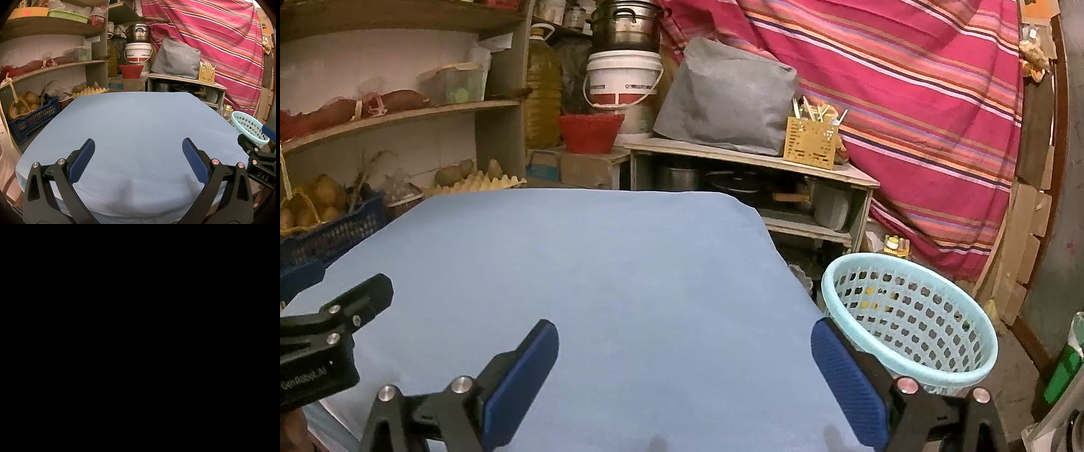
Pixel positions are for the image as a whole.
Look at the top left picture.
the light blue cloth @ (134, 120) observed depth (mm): 352
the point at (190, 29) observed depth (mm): 849
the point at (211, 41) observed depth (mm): 829
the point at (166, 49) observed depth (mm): 877
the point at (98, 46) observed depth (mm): 794
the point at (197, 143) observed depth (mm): 241
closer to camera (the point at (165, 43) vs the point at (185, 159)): point at (185, 159)
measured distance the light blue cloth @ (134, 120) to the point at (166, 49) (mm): 850
